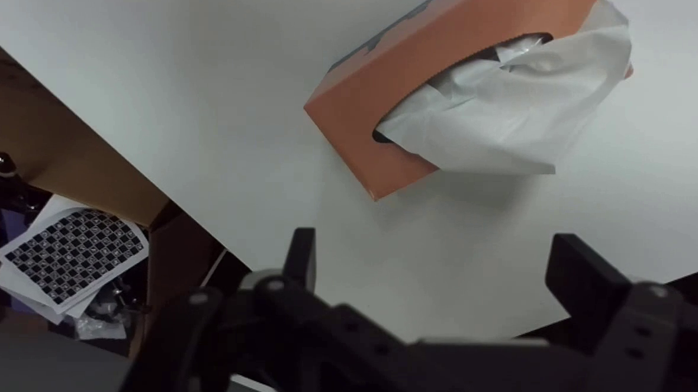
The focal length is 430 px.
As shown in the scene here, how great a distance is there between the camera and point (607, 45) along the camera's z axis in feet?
0.81

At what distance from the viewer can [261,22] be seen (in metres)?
0.48

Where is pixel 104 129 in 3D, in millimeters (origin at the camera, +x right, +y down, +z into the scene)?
(-330, -90, 591)

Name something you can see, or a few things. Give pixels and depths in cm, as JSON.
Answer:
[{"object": "tissue", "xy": [504, 113], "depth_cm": 30.2}, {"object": "checkered sheet", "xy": [75, 258], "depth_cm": 111.3}]

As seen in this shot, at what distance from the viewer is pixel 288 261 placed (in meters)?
0.13

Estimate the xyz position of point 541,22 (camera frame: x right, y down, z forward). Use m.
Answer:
(0.139, -0.126, 0.315)

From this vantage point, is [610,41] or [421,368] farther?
[610,41]

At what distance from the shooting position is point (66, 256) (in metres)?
1.11

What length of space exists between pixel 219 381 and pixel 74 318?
1.38 metres

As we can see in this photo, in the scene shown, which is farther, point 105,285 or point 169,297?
point 169,297

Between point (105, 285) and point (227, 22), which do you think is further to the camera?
point (105, 285)

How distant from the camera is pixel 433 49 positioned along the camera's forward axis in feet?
1.11

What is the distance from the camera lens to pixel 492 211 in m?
0.56

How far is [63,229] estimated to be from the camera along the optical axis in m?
1.08

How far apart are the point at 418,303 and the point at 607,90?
473 mm

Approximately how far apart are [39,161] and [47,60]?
2.049 feet

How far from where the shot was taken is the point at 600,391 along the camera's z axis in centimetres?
7.2
